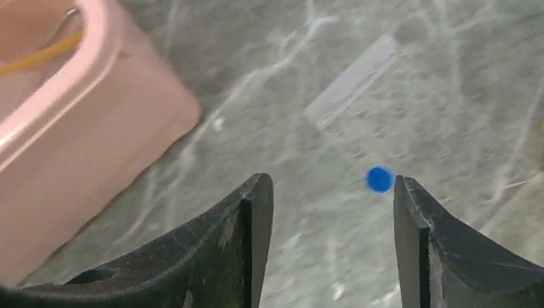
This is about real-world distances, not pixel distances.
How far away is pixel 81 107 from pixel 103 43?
44 millimetres

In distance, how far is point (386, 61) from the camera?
336 millimetres

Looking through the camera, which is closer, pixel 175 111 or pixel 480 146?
pixel 480 146

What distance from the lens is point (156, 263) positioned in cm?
8.8

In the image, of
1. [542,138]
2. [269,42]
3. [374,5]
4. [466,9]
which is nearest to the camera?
[542,138]

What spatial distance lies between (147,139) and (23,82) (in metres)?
0.148

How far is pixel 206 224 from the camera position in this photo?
0.109 metres

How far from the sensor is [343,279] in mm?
320

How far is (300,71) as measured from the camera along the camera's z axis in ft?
1.184

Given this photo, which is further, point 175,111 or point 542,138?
point 175,111

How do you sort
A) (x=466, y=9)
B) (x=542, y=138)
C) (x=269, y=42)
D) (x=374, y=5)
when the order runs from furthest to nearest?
(x=269, y=42) → (x=374, y=5) → (x=466, y=9) → (x=542, y=138)

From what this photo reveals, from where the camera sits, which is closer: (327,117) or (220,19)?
(327,117)

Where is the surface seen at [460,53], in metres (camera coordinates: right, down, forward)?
(0.129, -0.069, 0.320)

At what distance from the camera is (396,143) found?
32.3 centimetres

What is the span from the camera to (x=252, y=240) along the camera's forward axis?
13.1 cm

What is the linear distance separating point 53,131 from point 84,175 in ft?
0.216

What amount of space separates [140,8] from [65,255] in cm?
20.1

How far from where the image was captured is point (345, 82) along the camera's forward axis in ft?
1.118

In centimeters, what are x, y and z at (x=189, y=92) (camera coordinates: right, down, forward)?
(-5.5, -4.3, 35.1)

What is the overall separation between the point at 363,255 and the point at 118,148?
0.556 feet

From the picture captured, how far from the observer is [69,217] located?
36.4 centimetres

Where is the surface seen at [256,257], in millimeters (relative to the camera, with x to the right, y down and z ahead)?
(-4, 28, 137)

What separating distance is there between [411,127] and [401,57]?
5.2 cm
